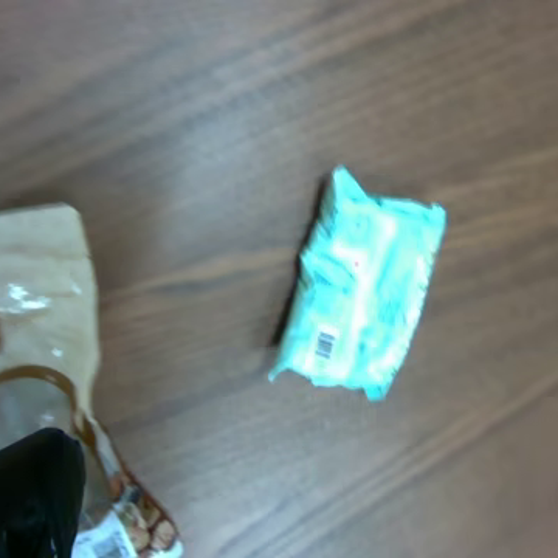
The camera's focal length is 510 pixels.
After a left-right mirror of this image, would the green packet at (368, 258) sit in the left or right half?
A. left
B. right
A
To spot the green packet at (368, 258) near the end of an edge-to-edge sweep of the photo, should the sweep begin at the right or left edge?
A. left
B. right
A
